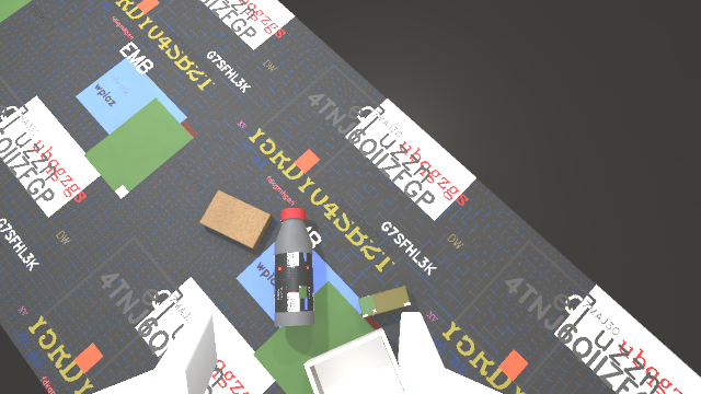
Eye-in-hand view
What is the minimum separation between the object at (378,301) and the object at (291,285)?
~2.0 inches.
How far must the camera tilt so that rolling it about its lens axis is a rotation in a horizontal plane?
~15°.
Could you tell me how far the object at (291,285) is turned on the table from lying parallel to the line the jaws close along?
~87°.
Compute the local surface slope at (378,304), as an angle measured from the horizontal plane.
~0°.
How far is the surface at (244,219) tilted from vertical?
~90°.
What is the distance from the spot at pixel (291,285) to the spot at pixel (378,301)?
~4.1 inches.
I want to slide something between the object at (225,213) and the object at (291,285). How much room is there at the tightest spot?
~0.6 inches.
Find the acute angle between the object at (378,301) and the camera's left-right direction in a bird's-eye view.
~15°.
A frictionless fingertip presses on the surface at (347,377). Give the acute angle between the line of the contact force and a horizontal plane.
~90°.
